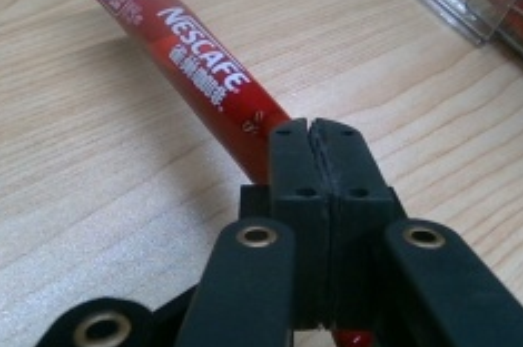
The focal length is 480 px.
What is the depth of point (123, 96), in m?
0.158
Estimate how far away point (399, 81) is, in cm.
18.8
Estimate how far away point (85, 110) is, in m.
0.152
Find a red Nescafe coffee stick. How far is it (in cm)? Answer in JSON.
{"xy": [228, 98], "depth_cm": 11.8}
